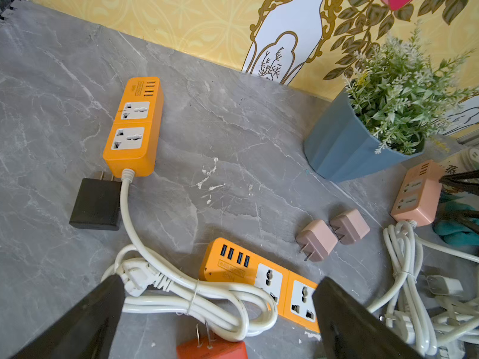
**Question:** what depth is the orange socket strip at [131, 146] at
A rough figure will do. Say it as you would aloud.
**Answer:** Two hundred thirty-four millimetres

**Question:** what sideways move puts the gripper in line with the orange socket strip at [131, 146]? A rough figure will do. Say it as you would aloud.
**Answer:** Left: ninety-nine millimetres

